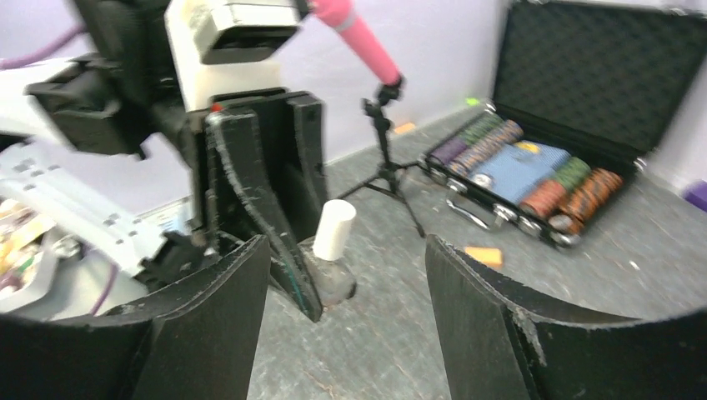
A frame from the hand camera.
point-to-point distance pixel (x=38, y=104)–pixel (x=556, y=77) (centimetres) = 69.9
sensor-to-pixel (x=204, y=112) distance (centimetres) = 18.9
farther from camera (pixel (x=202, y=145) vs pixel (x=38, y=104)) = pixel (x=38, y=104)
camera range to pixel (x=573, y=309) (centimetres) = 7.4
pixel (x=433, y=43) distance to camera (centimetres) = 78.0
